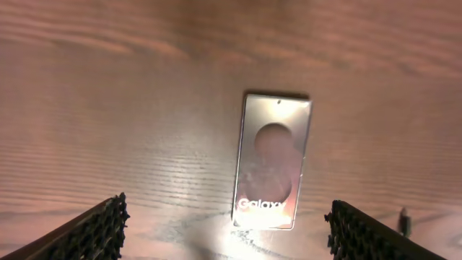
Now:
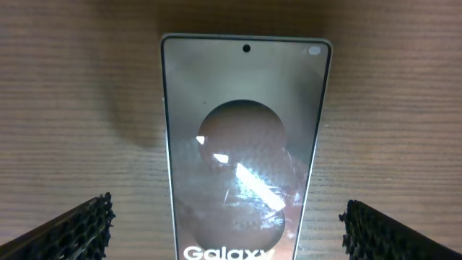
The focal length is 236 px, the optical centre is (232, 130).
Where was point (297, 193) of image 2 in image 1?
[297, 170]
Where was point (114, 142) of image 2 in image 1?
[213, 140]
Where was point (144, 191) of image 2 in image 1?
[222, 167]
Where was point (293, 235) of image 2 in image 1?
[295, 193]
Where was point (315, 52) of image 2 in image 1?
[306, 104]
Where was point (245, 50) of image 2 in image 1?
[278, 102]
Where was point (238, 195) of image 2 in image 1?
[270, 170]
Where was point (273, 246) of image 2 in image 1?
[285, 200]
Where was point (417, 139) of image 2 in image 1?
[353, 146]
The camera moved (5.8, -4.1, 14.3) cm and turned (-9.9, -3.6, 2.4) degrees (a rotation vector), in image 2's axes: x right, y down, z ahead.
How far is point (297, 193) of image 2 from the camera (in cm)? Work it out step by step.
Same point in image 1: (297, 170)
Lens distortion: small
Without the rotation = (297, 170) rotated by (9.9, 3.6, -2.4) degrees = (313, 126)
Disparity in y = 126 - 193 = -67 px
Pixels from centre = 126 - 130 = -4 px
Depth = (focal length * move down - pixels from centre * move ahead) / disparity = (236 * (-4.1) - (-4) * 14.3) / (-67) = (-967.6 - (-57.2)) / (-67) = -910.4 / (-67) = 13.6 cm
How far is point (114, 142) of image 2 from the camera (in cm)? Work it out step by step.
Same point in image 1: (213, 140)
Lens distortion: small
Without the rotation = (213, 140) rotated by (9.9, 3.6, -2.4) degrees = (227, 100)
Disparity in x = 227 - 114 = 113 px
Pixels from centre = 227 - 232 = -5 px
Depth = (focal length * move right - pixels from centre * move ahead) / disparity = (236 * 5.8 - (-5) * 14.3) / 113 = (1368.8 - (-71.5)) / 113 = 1440.3 / 113 = 12.7 cm
